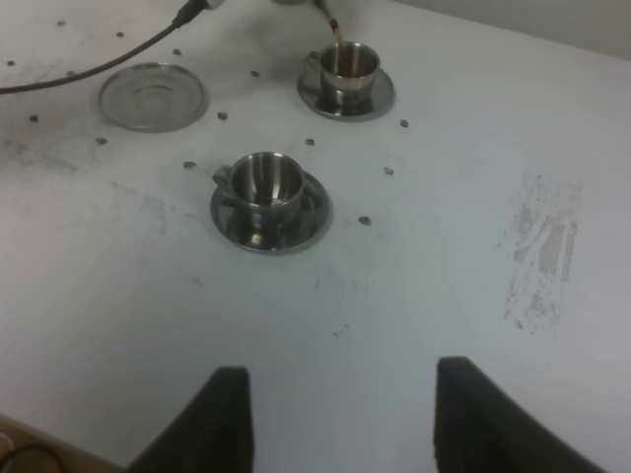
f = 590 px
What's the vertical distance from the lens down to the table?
The camera is at 0.356 metres.
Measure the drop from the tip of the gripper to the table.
The drop is 0.245 metres.
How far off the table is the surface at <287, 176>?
Its height is 0.033 metres.
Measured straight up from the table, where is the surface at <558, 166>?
Its height is 0.000 metres.
